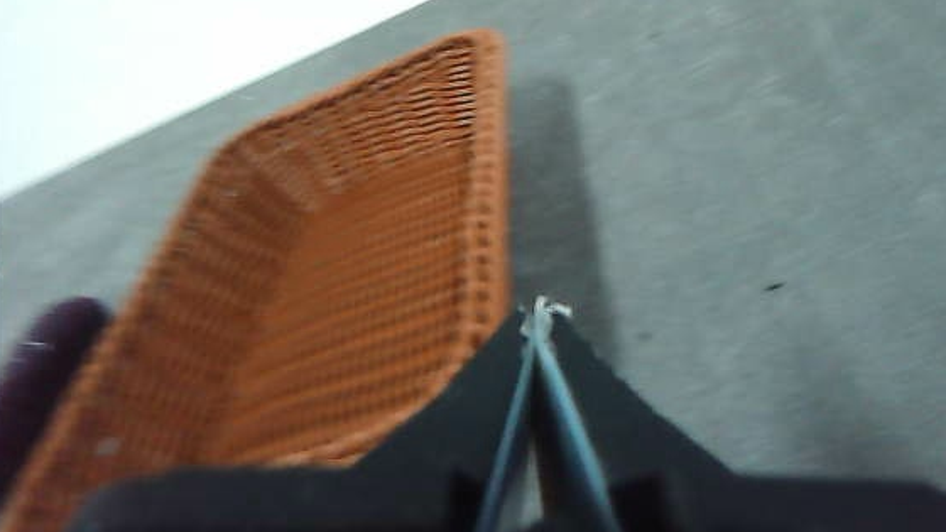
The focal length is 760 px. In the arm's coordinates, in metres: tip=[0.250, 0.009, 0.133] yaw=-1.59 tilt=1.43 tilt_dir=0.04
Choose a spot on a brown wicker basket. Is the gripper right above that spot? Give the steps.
Brown wicker basket: at (325, 277)
Going straight down, the gripper lands: below the image
Offset right in the image ≈ -0.163 m
Offset up in the image ≈ 0.218 m
Image right, in the arm's axes = (cos(yaw), sin(yaw)) = (cos(-1.59), sin(-1.59)) = (-0.019, -1.000)
Image up, in the arm's axes = (-sin(yaw), cos(yaw)) = (1.000, -0.019)
Move = offset right × image right + offset up × image up = -0.163 × (-0.019, -1.000) + 0.218 × (1.000, -0.019) = (0.221, 0.159) m
Target = tip + move = (0.250, 0.009) + (0.221, 0.159) = (0.471, 0.168) m
Distance to move = √(0.221² + 0.159²) = 0.272 m
Lined up (within 0.02 m)? 0.272 ≥ 0.02, so no
